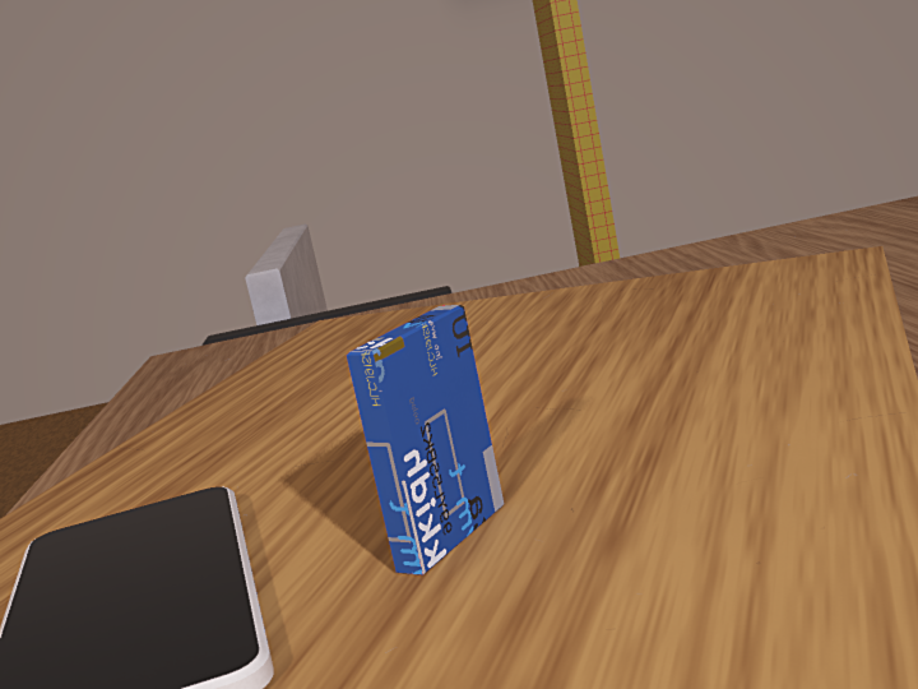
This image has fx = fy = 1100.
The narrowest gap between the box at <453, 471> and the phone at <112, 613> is 1.5 in.
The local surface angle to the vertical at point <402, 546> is 0 degrees.
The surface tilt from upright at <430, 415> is 0 degrees.
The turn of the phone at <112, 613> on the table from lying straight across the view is 75 degrees.
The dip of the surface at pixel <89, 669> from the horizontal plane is 0 degrees.
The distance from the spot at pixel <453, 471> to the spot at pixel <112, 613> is 4.1 in.
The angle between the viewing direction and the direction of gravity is 77 degrees.
